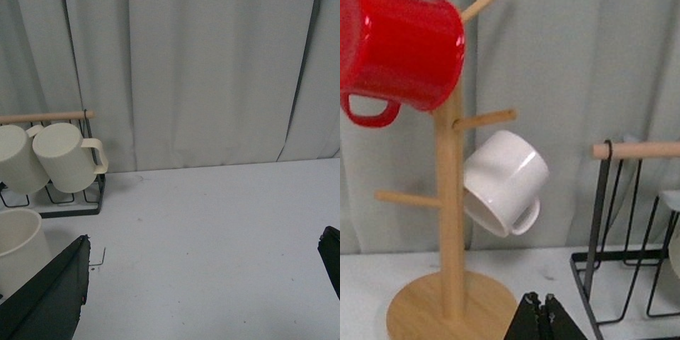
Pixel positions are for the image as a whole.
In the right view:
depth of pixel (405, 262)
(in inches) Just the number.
21.6
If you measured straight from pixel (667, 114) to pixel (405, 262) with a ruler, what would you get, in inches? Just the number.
12.4
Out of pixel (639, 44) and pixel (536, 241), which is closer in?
pixel (639, 44)
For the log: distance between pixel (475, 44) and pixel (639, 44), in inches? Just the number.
5.8
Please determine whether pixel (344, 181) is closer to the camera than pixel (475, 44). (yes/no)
no
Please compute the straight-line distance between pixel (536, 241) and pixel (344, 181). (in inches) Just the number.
8.8
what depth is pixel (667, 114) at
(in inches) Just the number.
19.0
